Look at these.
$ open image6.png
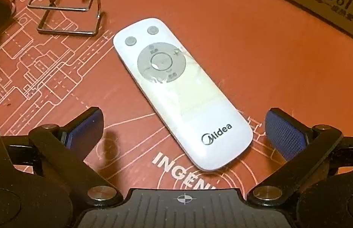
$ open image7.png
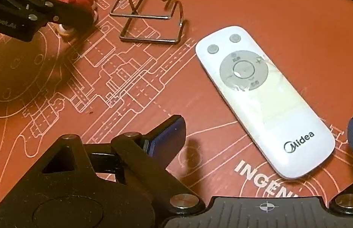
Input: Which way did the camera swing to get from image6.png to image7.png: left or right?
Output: left
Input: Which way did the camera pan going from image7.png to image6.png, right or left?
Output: right
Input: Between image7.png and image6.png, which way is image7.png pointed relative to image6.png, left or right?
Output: left
